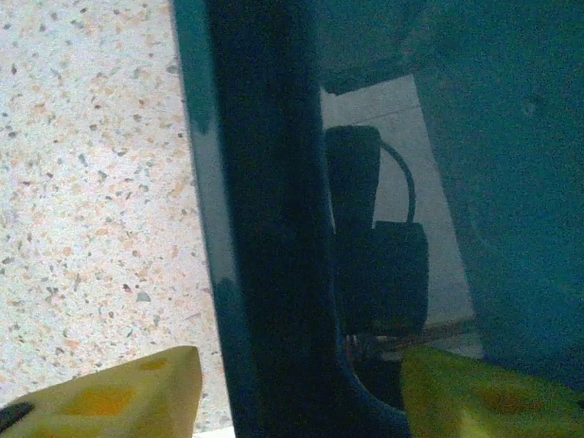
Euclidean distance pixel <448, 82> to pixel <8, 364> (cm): 19
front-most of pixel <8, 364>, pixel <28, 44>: pixel <28, 44>
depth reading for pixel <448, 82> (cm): 11
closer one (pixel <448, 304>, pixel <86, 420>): pixel <86, 420>
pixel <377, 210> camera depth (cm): 12
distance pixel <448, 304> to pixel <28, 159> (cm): 16
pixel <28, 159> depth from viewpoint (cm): 13
